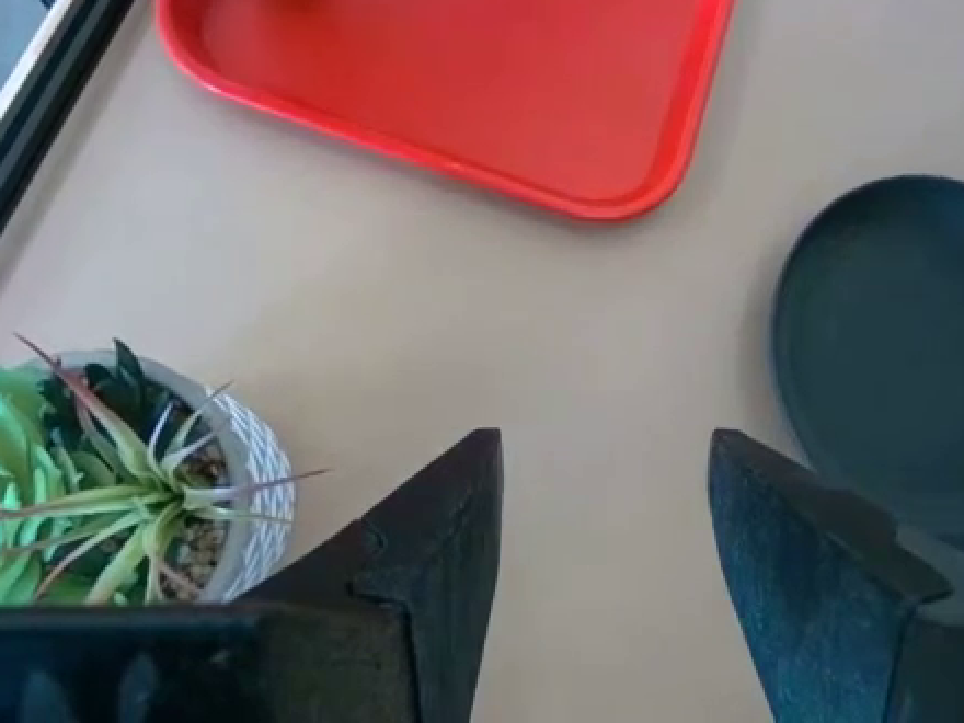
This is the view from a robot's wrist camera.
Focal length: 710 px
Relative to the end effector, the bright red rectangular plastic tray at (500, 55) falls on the left.
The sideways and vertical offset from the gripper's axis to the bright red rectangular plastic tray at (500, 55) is 4 centimetres to the left and 7 centimetres up.
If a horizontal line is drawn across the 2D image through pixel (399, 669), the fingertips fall above it.
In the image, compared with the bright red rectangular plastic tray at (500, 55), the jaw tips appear lower.
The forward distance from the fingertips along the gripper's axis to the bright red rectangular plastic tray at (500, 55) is 43 centimetres.
